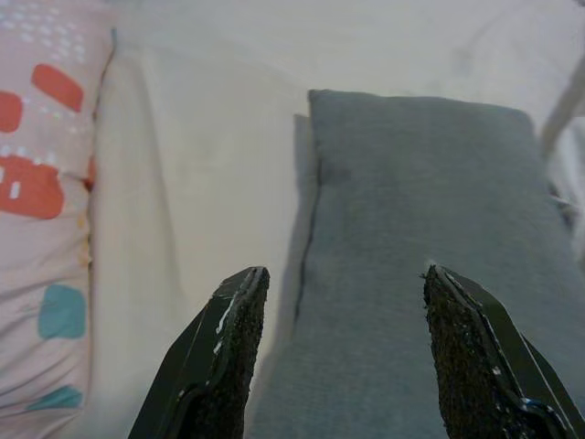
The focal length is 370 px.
From the viewpoint of this photo, the grey fabric located at (430, 230) is 30.7 cm away.
Looking through the camera, the surface at (372, 230) is about 32.1 cm away.
Between the surface at (394, 272) and the surface at (187, 416), the one that lies farther from the camera is the surface at (394, 272).
The surface at (290, 58) appears at a camera distance of 62.3 cm.
The surface at (73, 291) is at a depth of 35.8 cm.
The z-distance from the camera to the surface at (233, 78) is 59.0 cm.
A straight line from the surface at (394, 272) to the grey fabric located at (430, 230) would be 4.7 cm long.
